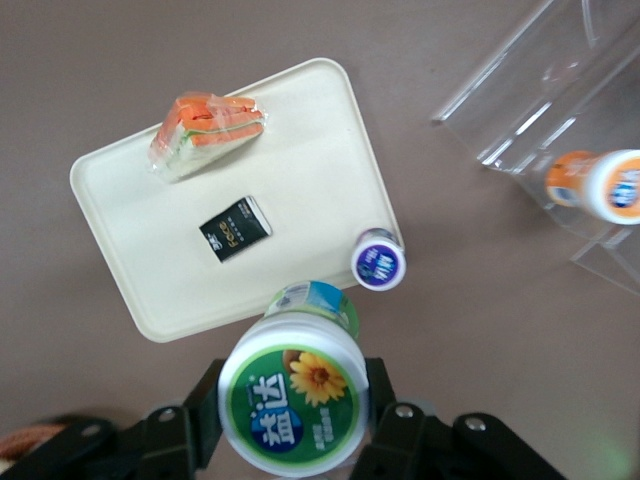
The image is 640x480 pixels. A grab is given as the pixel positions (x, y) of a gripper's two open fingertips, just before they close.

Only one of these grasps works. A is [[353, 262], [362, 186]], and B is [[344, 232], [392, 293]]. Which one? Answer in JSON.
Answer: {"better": "B", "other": "finger_hits_object"}

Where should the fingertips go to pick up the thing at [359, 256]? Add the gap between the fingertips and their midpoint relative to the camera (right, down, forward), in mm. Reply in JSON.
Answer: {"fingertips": [[344, 260], [412, 254]], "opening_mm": 75, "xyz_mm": [59, 19, 426]}

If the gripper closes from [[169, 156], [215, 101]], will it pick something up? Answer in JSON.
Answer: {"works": false, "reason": "slips"}

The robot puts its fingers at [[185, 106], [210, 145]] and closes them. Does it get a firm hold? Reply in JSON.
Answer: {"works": false, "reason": "too_narrow"}

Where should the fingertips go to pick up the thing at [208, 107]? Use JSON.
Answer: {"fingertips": [[168, 95], [196, 172]]}

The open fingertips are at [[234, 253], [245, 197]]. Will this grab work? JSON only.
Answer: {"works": false, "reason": "too_narrow"}

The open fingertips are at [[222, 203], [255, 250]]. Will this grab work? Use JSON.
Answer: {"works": true}

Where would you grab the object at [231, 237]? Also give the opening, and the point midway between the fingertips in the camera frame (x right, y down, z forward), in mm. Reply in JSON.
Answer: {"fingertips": [[221, 202], [254, 251]], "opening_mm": 74, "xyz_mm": [-108, -17, 484]}

